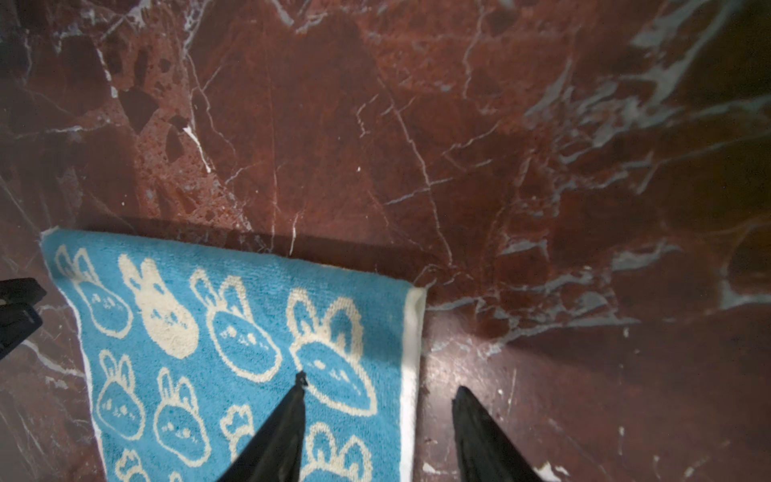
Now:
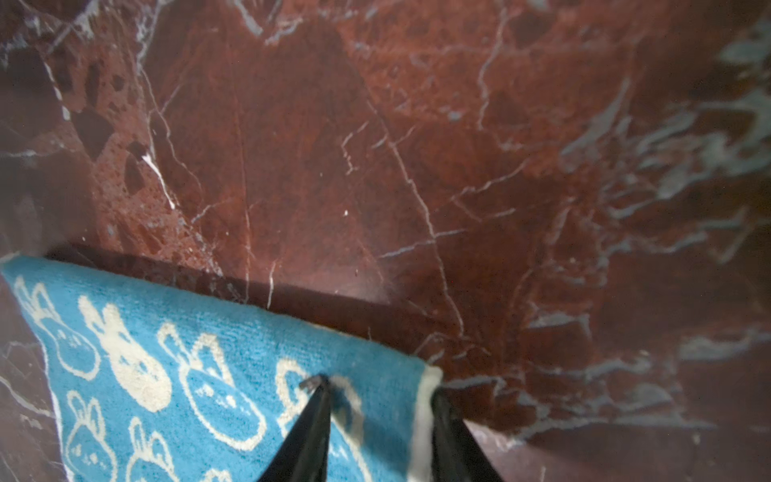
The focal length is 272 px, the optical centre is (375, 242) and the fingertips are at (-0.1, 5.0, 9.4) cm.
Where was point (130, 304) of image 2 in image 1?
[165, 257]
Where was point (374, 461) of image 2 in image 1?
[373, 366]
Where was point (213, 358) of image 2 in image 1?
[237, 296]
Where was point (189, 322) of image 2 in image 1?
[217, 267]
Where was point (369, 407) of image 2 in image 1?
[368, 317]
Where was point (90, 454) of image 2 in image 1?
[120, 407]
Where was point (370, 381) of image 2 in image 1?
[368, 296]
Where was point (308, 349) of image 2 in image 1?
[318, 280]
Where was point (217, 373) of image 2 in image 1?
[239, 310]
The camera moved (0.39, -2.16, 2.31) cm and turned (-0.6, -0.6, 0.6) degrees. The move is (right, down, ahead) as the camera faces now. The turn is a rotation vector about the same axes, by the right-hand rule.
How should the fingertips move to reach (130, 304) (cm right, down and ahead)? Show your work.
Match in image 1: (165, 257)
Lens distortion: small
With the camera's turn undone = (165, 257) rotated by (0.6, 0.6, -0.6) degrees = (170, 256)
Disparity in y = 256 - 304 = -48 px
Pixels from centre = 256 - 242 = 14 px
Depth = (focal length × move down - pixels from centre × move ahead) / disparity = (272 × (-2.16) - 14 × 2.31) / (-48) = (-587.52 - 32.34) / (-48) = -619.86 / (-48) = 12.9 cm
Right of the camera ≈ -11.7 cm
Down from the camera ≈ 2.8 cm
Offset = (right, down, depth) - fingertips = (-11.7, 2.8, 12.9) - (-0.1, 5.0, 9.4) = (-11.6, -2.2, 3.5) cm
Between the fingers? no
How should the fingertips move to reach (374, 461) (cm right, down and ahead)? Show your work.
Match in image 1: (373, 366)
Lens distortion: small
With the camera's turn undone = (373, 366) rotated by (0.6, 0.6, -0.6) degrees = (377, 363)
Disparity in y = 363 - 461 = -98 px
Pixels from centre = 363 - 242 = 121 px
Depth = (focal length × move down - pixels from centre × move ahead) / disparity = (272 × (-2.16) - 121 × 2.31) / (-98) = (-587.52 - 279.51) / (-98) = -867.03 / (-98) = 8.8 cm
Right of the camera ≈ 0.0 cm
Down from the camera ≈ 6.7 cm
Offset = (right, down, depth) - fingertips = (0.0, 6.7, 8.8) - (-0.1, 5.0, 9.4) = (0.1, 1.7, -0.6) cm
Between the fingers? maybe
